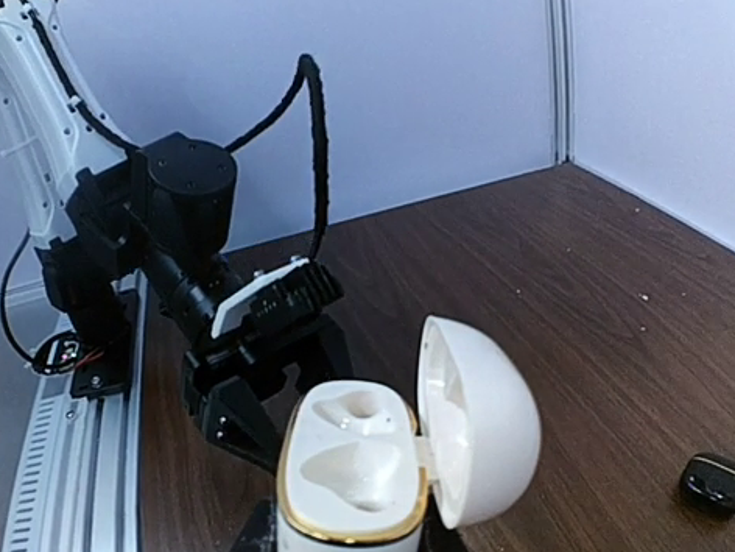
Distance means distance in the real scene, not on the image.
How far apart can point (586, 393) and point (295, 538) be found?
0.413 metres

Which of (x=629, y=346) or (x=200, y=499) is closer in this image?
(x=200, y=499)

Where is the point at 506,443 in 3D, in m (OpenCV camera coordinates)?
(0.021, 0.025, 0.073)

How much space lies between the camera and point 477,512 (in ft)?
0.236

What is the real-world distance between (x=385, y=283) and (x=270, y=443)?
13.45 inches

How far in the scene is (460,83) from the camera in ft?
2.588

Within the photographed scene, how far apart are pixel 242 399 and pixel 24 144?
1.095ft

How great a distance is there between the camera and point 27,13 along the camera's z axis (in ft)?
1.063

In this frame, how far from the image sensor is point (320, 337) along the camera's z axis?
0.333 meters

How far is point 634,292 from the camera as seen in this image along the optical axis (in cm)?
52.9

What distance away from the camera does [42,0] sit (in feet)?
1.097

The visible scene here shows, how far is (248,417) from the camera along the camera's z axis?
292 mm

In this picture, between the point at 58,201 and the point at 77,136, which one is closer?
the point at 77,136

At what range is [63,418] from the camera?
460mm

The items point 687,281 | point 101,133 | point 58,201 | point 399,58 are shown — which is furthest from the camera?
point 399,58

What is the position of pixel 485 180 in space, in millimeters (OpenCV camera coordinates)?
(204, -164, 890)

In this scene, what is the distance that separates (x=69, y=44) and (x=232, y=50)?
0.227 metres

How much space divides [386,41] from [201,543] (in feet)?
2.213

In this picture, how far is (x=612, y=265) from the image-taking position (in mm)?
579

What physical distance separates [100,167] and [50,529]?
11.77 inches

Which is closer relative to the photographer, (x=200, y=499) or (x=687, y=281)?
(x=200, y=499)

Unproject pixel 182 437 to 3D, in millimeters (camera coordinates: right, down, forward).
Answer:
(-163, 146, 439)

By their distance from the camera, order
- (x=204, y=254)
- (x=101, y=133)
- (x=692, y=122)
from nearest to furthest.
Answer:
1. (x=204, y=254)
2. (x=101, y=133)
3. (x=692, y=122)
